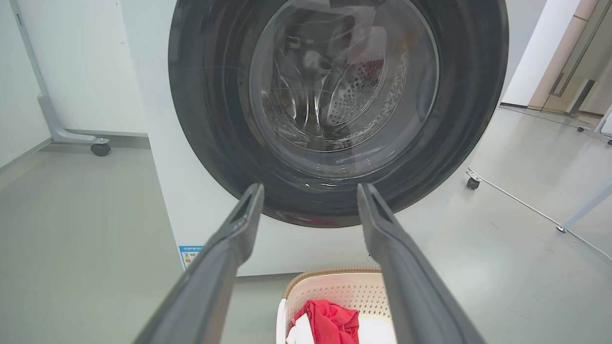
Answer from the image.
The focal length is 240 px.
Input: Taking depth into account, what's the distance between point <513, 11> and point <357, 304>?
Output: 23.6in
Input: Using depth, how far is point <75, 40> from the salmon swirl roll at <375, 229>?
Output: This image doesn't seem to have a salmon swirl roll in it.
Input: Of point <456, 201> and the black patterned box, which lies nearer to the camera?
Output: I don't see any black patterned box in this image.
